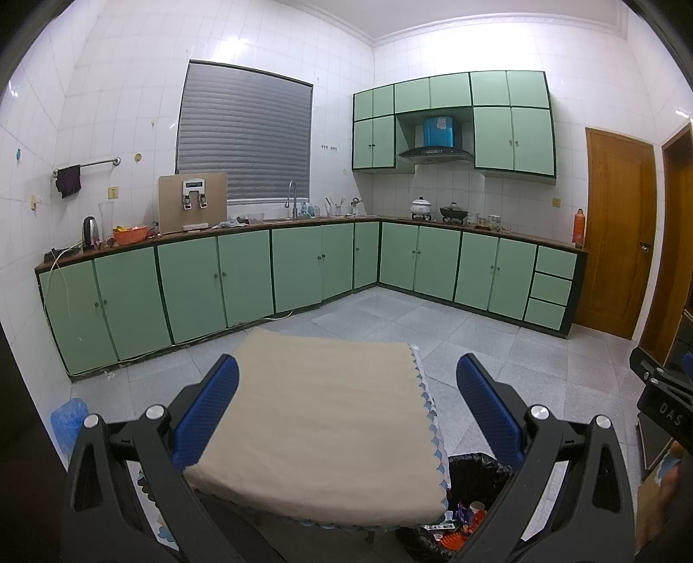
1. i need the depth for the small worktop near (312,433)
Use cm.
48.2 cm
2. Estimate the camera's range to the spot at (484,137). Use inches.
78.4 in
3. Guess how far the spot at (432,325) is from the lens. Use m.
2.142 m
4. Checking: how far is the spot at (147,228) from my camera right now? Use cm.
127.0 cm
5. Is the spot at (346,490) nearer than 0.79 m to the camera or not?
yes
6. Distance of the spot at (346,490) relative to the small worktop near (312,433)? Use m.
0.154 m
